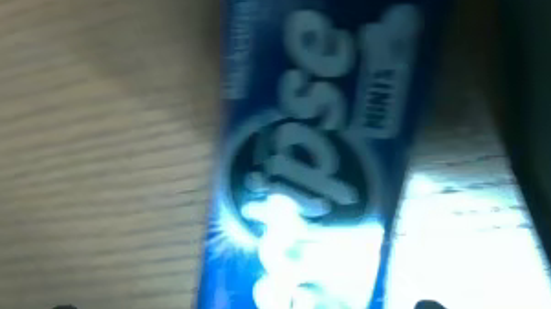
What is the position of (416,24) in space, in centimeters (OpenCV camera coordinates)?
(2.2, -2.1, 9.5)

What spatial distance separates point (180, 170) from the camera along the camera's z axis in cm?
14.0

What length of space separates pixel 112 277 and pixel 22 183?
0.034 m

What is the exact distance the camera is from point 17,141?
14.9cm

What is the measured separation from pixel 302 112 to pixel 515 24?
0.148 ft

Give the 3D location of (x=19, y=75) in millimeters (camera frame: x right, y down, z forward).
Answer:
(-63, -19, 143)

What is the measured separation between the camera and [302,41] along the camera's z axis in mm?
98

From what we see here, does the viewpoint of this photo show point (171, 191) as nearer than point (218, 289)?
No

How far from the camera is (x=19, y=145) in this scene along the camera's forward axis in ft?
0.489

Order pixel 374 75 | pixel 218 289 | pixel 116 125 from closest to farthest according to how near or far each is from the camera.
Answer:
pixel 374 75, pixel 218 289, pixel 116 125

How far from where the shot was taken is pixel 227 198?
11.1 cm

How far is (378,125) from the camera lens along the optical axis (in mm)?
101

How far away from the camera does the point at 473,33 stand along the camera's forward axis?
0.379ft

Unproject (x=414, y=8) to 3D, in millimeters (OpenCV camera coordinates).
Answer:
(22, -23, 94)

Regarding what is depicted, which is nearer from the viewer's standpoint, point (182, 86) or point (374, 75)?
point (374, 75)

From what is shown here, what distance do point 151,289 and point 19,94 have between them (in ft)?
0.197

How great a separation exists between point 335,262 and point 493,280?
41 millimetres

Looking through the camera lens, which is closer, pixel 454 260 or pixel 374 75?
pixel 374 75

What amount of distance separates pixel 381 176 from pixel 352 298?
0.025 metres

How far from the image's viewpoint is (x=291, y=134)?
0.104 meters

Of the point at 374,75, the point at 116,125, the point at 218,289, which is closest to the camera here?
the point at 374,75

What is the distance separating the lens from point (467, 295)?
13.4cm
